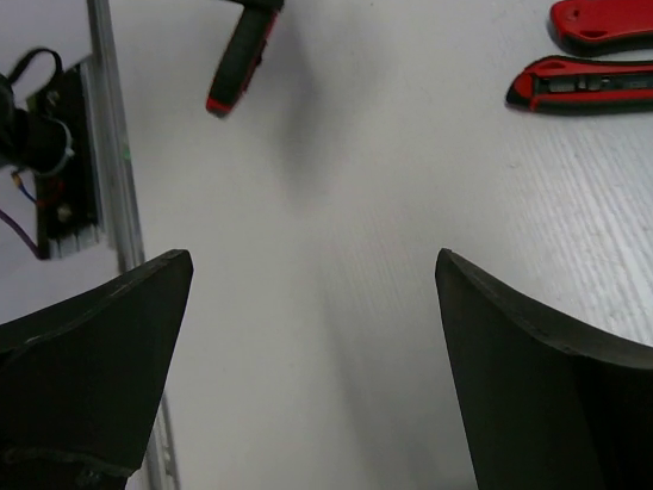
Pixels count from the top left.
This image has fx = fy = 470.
Along the tool's pointing axis, how far past the tip is the red-handled cutter seen at 601,24? I need it in centimeters.
Answer: 21.2 cm
